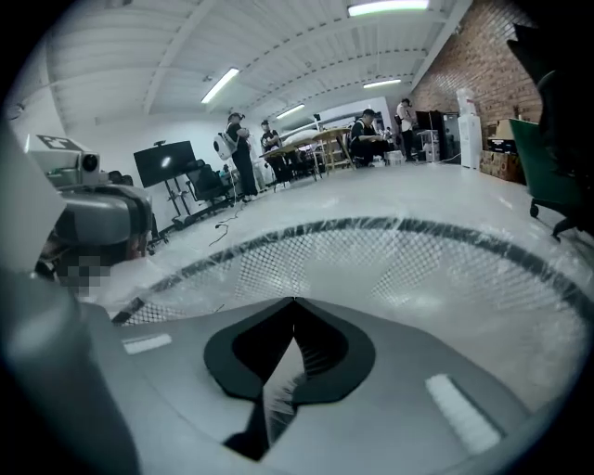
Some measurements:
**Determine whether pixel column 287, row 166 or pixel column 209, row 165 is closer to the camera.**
The nearer to the camera, of pixel column 287, row 166 and pixel column 209, row 165, is pixel column 209, row 165.

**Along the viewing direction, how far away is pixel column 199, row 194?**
Relative to the camera, pixel column 199, row 194 sits at a depth of 2.37 m.

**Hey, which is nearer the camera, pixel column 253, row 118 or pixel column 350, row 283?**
Of pixel column 350, row 283 and pixel column 253, row 118, the one nearer the lens is pixel column 350, row 283.

